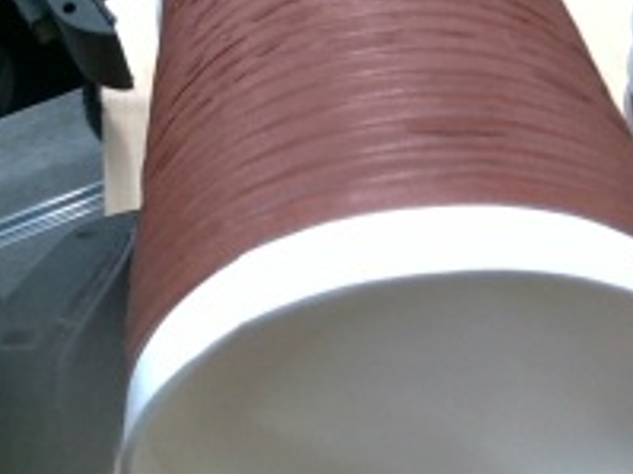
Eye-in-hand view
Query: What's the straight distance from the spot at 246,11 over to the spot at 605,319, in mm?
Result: My estimate is 52 mm.
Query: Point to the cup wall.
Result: 338,119
